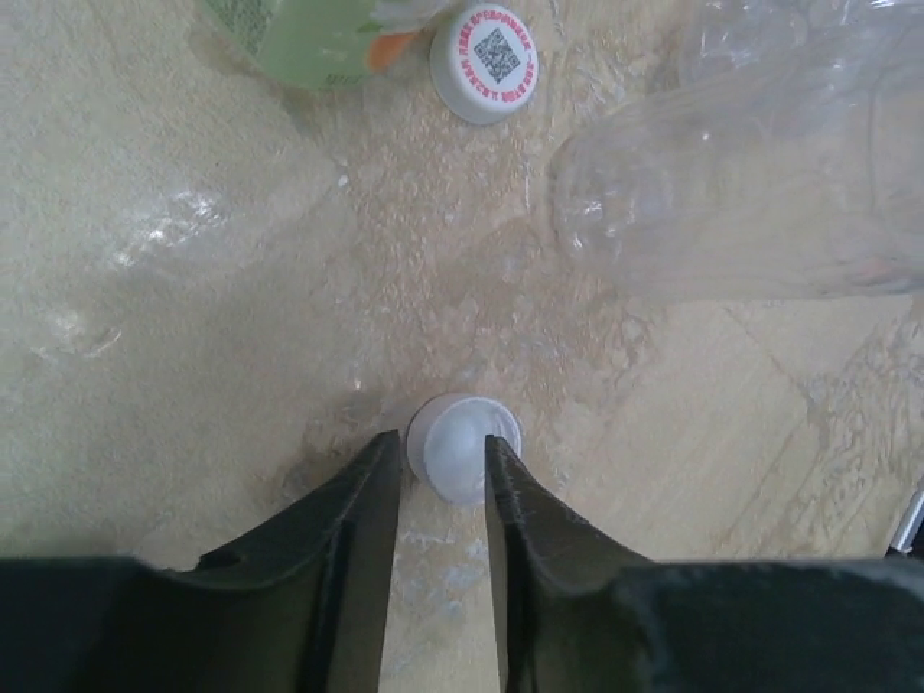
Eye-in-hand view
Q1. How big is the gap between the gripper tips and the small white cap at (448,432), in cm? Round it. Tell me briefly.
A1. Straight-line range from the fingertips to the small white cap at (448,432): 1 centimeter.

